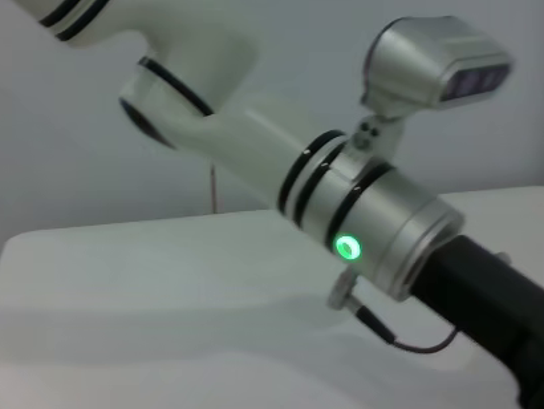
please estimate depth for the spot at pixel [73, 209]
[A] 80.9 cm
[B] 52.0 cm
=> A
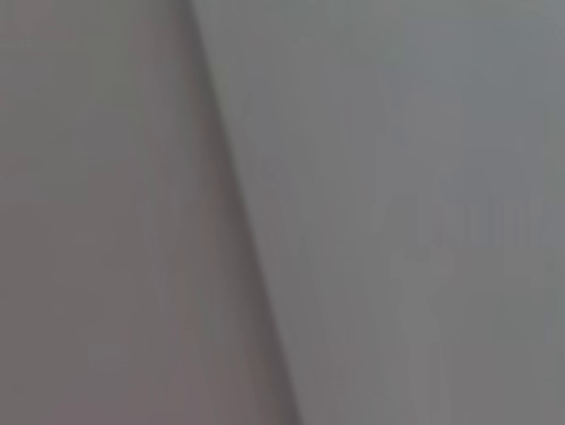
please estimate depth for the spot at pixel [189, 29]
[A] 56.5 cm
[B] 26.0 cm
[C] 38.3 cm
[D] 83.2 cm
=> D
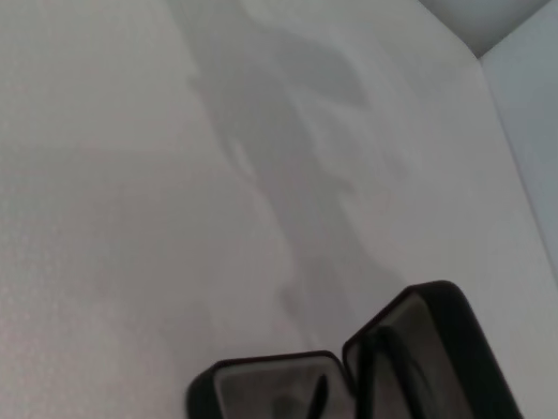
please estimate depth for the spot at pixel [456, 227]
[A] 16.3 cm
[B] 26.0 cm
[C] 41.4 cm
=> C
